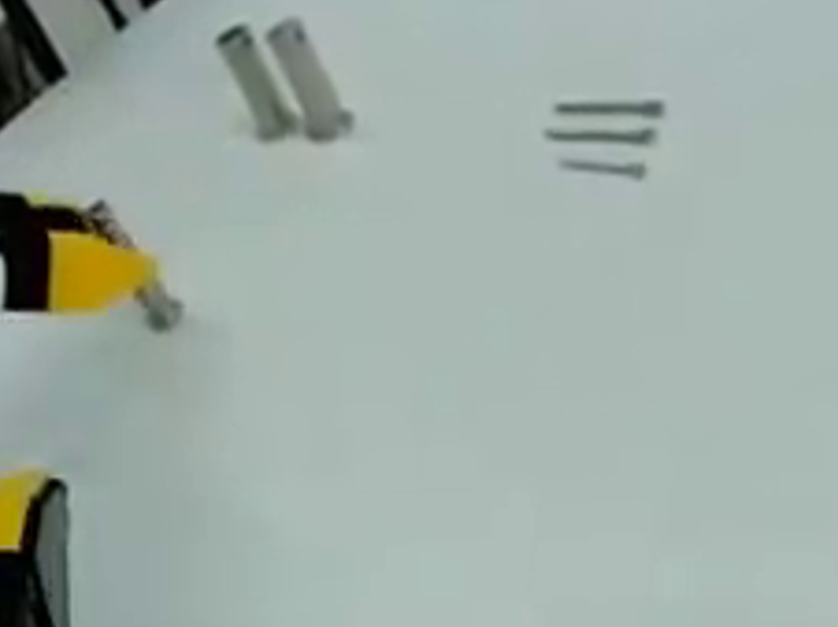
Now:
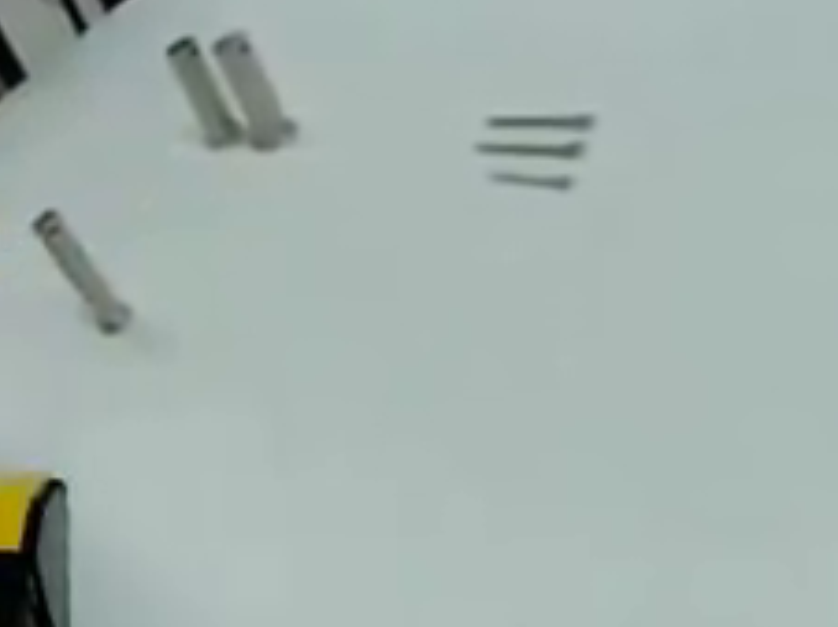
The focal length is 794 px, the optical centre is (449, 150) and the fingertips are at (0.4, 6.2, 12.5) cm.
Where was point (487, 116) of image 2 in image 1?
[555, 103]
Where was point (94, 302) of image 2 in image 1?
[144, 298]
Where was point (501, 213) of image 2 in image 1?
[565, 203]
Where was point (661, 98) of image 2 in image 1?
[719, 83]
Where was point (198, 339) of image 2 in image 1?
[250, 335]
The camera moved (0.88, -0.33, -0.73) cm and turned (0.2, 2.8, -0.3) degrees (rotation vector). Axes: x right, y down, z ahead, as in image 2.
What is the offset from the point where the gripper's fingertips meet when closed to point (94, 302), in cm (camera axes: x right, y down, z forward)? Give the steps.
Match in image 1: (144, 298)
Lens distortion: too large to triangulate
Depth ≈ 32.4 cm
Right of the camera ≈ -15.8 cm
Down from the camera ≈ 6.8 cm
From the fingertips = (right, down, depth) - fingertips = (-15.8, 6.8, 32.4) - (0.4, 6.2, 12.5) = (-16.2, 0.6, 19.9) cm
If I closed now, would that point be between the fingertips? no
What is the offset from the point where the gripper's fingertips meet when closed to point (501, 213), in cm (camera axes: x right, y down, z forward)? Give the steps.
Match in image 1: (565, 203)
Lens distortion: small
Without the rotation = (565, 203) rotated by (-0.2, -2.8, 0.3) degrees = (525, 206)
Parallax in x = 525 - 501 = 24 px
Pixels from centre = 525 - 449 = 76 px
Depth = (focal length · move right - pixels from centre · move ahead) / parallax = (794 · 0.88 - 76 · (-0.73)) / 24 = (698.72 - (-55.48)) / 24 = 754.2 / 24 = 31.4 cm
Right of the camera = (x - centre x) · depth / focal length = (501 - 449) · 31.4 / 794 = 2.1 cm
Down from the camera = (y - centre y) · depth / focal length = (213 - 150) · 31.4 / 794 = 2.5 cm
From the fingertips = (right, down, depth) - fingertips = (2.1, 2.5, 31.4) - (0.4, 6.2, 12.5) = (1.7, -3.7, 18.9) cm
If I closed now, would that point be between the fingertips? no
